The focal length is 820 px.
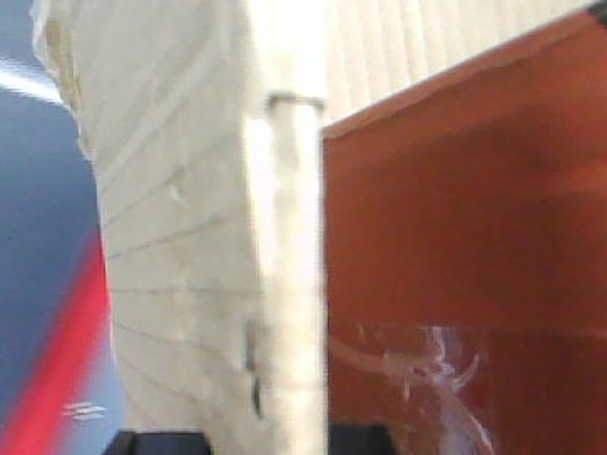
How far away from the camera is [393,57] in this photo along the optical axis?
28.8cm

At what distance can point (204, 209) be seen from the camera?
0.099 meters

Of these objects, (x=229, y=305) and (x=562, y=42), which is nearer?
(x=229, y=305)

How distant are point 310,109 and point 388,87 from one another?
0.686 ft

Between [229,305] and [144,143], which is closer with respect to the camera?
[229,305]

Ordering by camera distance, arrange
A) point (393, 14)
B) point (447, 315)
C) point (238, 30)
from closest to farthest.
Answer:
1. point (238, 30)
2. point (447, 315)
3. point (393, 14)

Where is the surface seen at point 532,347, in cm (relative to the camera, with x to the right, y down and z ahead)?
(4.1, 2.2, 15.2)

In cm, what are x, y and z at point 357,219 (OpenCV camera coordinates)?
(1.3, -0.2, 20.6)

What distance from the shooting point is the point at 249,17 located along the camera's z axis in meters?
0.079

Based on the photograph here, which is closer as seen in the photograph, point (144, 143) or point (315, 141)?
point (315, 141)

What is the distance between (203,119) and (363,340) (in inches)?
5.35

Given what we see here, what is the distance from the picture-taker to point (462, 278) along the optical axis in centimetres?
17.0

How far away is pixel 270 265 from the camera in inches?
3.18

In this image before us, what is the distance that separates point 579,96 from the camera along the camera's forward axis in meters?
0.127

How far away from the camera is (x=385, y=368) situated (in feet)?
0.690

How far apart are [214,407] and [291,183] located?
0.033 meters

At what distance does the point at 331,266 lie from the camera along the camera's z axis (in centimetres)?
22.7

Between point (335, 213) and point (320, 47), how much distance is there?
5.31 inches

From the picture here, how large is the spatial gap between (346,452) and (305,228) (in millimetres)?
28

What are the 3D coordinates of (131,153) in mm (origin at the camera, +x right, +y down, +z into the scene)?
(-30, -13, 144)

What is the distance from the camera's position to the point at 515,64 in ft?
0.453

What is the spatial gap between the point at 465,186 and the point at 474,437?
5.7 centimetres

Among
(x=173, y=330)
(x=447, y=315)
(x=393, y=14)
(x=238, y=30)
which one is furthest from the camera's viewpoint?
(x=393, y=14)
